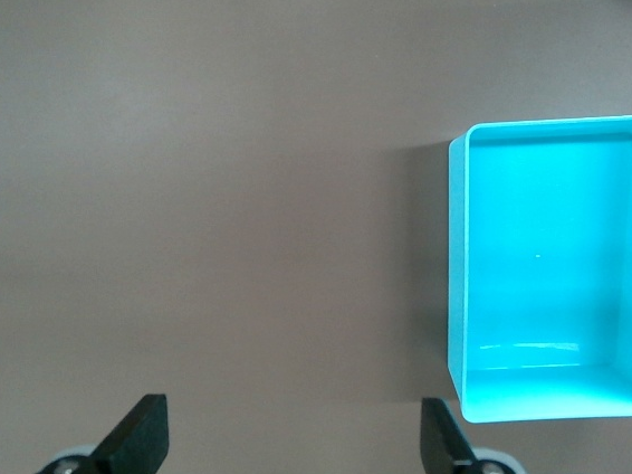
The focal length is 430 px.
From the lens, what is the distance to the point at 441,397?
22.65 inches

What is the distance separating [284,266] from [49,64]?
0.367m

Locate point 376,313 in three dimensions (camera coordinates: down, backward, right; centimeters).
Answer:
(9.9, -55.7, 7.9)

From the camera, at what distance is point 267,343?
57.0cm

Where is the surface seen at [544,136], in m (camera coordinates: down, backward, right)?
(-0.120, -0.511, 0.274)

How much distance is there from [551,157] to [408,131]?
6.94 inches

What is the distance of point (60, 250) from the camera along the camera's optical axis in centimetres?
55.8

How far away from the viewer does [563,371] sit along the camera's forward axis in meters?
0.551

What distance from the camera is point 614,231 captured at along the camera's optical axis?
0.527m

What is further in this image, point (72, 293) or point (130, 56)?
point (72, 293)

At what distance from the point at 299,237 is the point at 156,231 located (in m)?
0.181

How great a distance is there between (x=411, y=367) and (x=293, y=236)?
23.5 cm

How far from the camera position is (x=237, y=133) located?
1.721 feet

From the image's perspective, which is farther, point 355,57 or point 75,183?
point 75,183

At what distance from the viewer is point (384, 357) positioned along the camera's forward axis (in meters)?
0.568

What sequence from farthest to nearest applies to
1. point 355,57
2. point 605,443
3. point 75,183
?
1. point 605,443
2. point 75,183
3. point 355,57

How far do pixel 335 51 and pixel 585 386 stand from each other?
1.657ft

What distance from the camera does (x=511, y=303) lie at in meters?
0.548

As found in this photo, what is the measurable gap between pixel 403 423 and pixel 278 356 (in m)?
0.196

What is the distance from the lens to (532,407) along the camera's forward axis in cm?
47.5

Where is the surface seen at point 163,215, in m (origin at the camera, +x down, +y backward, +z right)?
(-0.027, -0.545, -0.190)

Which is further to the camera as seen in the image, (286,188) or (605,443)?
(605,443)

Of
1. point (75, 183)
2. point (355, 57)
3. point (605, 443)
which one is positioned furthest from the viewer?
point (605, 443)
